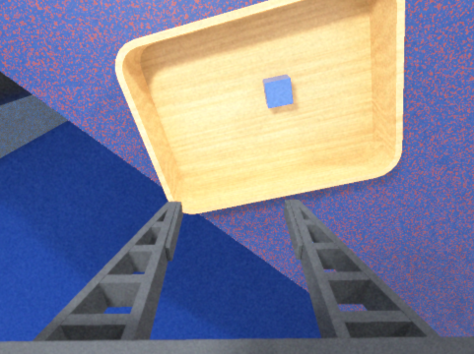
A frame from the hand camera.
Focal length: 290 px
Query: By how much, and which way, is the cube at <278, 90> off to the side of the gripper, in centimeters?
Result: Right 4.8 cm
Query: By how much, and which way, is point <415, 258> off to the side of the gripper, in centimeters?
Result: Right 27.8 cm
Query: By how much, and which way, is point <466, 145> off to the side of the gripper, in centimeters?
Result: Right 28.7 cm
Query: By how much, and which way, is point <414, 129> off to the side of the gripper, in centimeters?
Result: Right 21.8 cm
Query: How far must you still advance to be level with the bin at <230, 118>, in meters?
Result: 0.240 m
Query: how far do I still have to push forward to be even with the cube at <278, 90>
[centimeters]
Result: 21.3 cm
